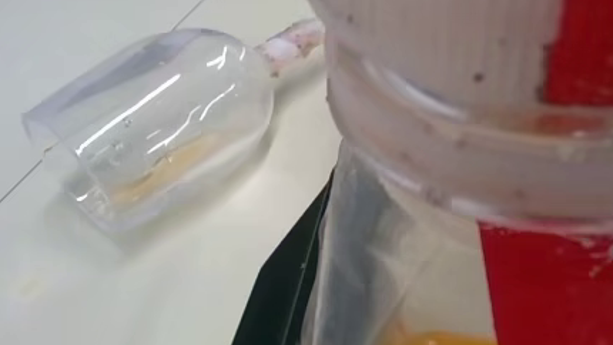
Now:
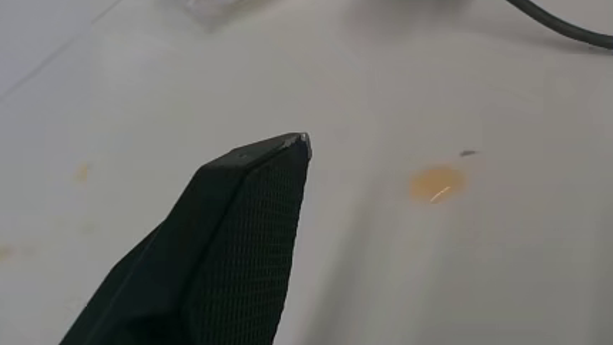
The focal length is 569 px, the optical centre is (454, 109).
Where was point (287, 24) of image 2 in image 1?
[224, 237]
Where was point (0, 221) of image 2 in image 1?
out of view
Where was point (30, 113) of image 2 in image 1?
out of view
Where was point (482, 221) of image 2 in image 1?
out of view
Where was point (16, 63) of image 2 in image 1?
out of view
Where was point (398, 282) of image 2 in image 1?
out of view
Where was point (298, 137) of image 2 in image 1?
on the gripper
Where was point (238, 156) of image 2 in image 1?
on the gripper
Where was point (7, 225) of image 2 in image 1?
out of view
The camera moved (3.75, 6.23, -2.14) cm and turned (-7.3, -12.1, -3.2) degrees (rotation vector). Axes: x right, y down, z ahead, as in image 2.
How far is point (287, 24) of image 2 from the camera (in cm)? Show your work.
Same point in image 1: (224, 237)
Lens distortion: small
Without the rotation = (224, 237) rotated by (7.3, 12.1, 3.2) degrees = (353, 148)
Disparity in y = 148 - 24 = 124 px
Pixels from centre = 148 - 109 = 39 px
Depth = (focal length * move down - pixels from centre * move ahead) / disparity = (569 * 6.23 - 39 * (-2.14)) / 124 = (3544.87 - (-83.46)) / 124 = 3628.33 / 124 = 29.3 cm
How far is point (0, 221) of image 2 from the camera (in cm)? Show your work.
Same point in image 1: out of view, so can't triangulate
Estimated depth ≈ 21.9 cm
